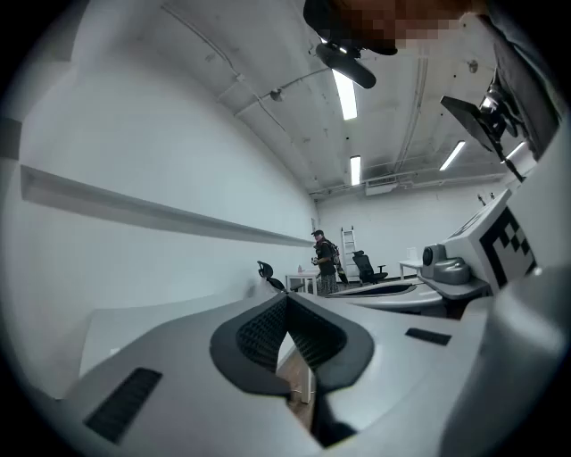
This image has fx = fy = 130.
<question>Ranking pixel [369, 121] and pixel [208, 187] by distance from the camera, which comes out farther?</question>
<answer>pixel [369, 121]</answer>
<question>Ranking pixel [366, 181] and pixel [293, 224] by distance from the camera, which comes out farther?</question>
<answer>pixel [366, 181]</answer>
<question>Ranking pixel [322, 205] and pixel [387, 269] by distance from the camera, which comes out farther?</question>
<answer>pixel [322, 205]</answer>
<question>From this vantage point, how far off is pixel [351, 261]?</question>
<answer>3.54m</answer>
